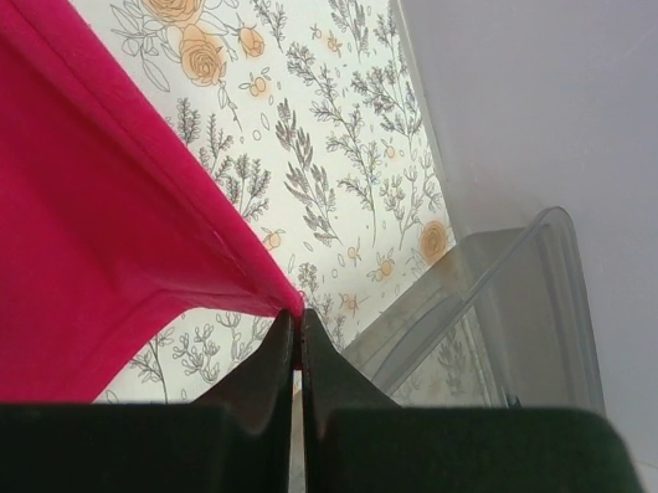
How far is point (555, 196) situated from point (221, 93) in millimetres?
290

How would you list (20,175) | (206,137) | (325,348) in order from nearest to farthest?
(325,348) → (20,175) → (206,137)

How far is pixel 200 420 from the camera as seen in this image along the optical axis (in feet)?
0.109

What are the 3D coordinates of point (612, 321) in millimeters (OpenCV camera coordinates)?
(253, 67, 446)

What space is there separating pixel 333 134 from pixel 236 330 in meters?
0.155

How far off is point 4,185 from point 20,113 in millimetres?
35

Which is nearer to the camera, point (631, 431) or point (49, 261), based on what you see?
point (49, 261)

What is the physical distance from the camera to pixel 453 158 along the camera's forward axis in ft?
1.491

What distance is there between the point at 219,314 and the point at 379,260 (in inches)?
5.85

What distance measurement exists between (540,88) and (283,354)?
35.8 centimetres

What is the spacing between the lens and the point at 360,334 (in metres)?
0.374

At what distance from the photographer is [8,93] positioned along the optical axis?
18.9 cm

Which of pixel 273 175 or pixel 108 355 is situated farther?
pixel 273 175

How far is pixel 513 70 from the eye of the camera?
38.9 cm

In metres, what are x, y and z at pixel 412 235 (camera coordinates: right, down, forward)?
(0.071, -0.009, 0.423)

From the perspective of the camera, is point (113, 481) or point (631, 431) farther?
point (631, 431)

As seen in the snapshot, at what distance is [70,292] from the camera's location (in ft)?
0.765

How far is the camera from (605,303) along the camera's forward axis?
442 millimetres

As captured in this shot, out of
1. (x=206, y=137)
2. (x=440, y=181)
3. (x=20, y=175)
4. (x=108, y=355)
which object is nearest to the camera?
(x=20, y=175)

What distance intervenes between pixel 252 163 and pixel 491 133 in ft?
0.743

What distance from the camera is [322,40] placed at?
34.4cm

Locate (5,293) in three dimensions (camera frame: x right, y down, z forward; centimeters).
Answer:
(-15.0, 2.2, 21.6)

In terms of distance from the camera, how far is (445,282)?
0.379m
